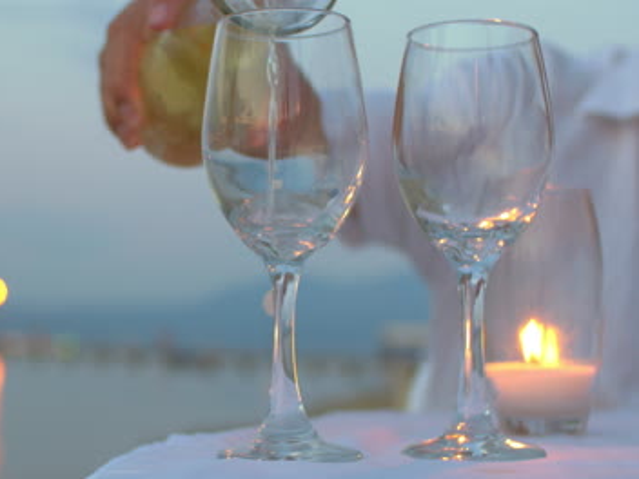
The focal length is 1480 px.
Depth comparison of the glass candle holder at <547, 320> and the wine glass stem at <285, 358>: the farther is the glass candle holder.
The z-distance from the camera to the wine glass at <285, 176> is 689 mm.
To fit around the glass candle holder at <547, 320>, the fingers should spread 67 mm.
